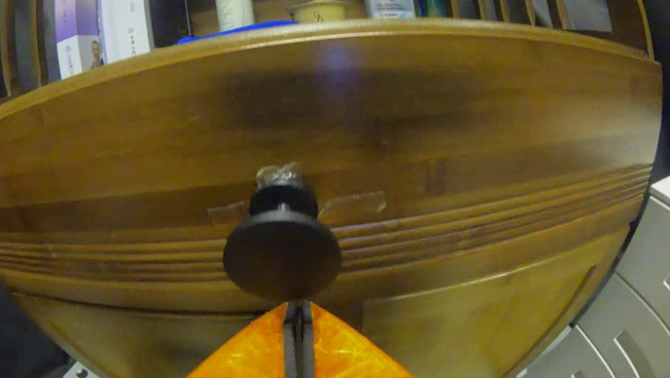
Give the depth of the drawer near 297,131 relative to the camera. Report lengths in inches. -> ~4.6 inches
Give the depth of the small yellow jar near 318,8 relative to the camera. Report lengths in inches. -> ~12.1 inches
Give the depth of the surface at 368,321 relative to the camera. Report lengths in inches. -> ~6.7 inches
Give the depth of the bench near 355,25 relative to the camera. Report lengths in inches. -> ~4.0 inches
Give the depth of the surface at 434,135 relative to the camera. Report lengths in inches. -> ~4.8 inches
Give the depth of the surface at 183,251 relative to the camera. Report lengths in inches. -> ~5.4 inches
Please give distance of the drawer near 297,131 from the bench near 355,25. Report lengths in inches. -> ~2.0 inches
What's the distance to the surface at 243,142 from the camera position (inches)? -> ~4.6 inches
